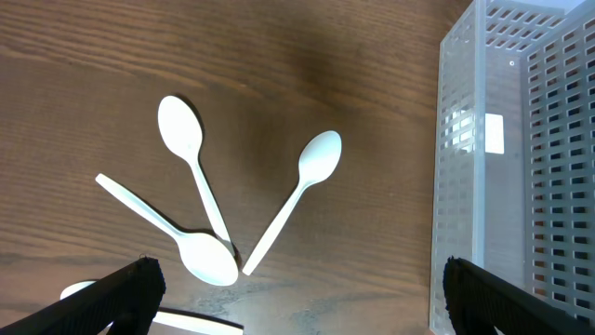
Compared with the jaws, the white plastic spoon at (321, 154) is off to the right.
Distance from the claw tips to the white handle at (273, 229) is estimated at 0.209 m.
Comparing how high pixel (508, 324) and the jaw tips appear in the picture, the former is lower.
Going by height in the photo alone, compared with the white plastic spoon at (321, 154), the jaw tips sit lower.
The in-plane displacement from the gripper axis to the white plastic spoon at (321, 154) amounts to 0.022 m to the right and 0.053 m down.
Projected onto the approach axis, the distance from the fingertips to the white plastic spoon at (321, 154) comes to 0.218 m.
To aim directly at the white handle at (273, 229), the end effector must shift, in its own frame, down.
